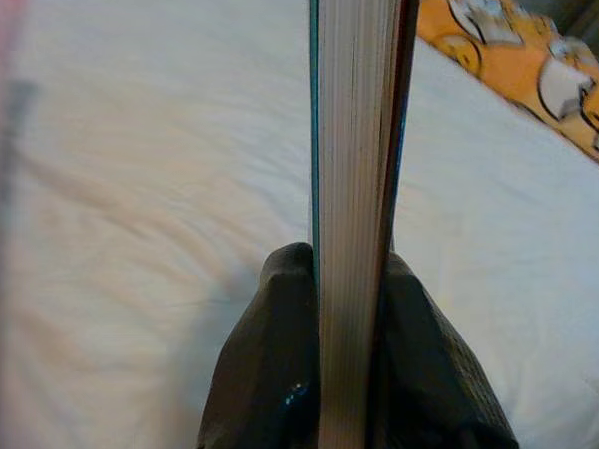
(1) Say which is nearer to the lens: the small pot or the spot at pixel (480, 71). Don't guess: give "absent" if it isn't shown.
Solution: absent
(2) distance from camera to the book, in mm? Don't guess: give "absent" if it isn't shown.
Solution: 67
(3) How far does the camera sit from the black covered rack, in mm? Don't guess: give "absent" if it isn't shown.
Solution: absent
